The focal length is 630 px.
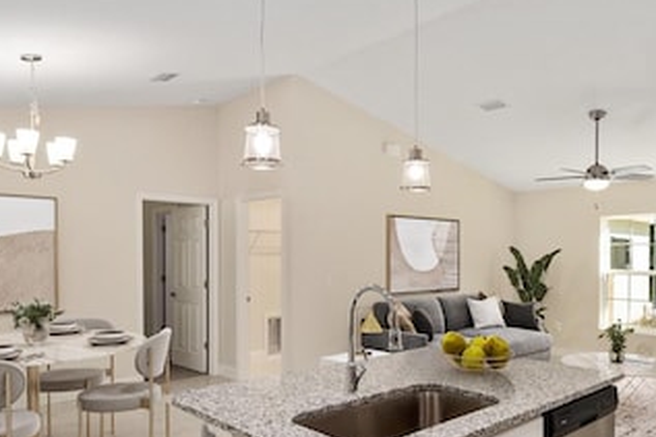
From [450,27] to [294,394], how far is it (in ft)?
10.9

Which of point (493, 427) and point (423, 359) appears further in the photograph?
point (423, 359)

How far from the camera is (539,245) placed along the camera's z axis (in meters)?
7.94

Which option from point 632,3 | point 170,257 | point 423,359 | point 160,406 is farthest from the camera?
point 170,257

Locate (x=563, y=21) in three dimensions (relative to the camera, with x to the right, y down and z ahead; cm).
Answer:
(162, -134, 425)

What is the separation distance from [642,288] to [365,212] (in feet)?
11.4

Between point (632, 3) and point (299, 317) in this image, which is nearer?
point (632, 3)

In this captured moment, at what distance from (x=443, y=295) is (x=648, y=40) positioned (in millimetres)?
3756

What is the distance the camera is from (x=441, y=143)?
277 inches

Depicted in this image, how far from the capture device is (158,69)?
15.1 feet

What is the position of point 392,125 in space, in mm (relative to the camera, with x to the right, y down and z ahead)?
(711, -987, 6768)

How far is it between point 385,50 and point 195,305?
3.54 m

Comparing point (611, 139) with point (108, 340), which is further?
point (611, 139)

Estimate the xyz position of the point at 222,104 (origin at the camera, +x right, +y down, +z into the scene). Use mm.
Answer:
(-1070, -1165, 6725)

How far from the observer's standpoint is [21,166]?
212 inches

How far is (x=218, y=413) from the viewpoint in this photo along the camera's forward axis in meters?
1.95

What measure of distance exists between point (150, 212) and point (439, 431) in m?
6.65

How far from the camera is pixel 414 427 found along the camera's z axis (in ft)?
7.75

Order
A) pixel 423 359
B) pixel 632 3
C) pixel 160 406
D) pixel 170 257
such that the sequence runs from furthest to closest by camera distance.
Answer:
pixel 170 257 > pixel 160 406 > pixel 632 3 > pixel 423 359

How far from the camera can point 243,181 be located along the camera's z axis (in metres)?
6.46

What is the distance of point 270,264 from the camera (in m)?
7.49

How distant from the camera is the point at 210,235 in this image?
267 inches

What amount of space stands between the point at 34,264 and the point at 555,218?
5846mm
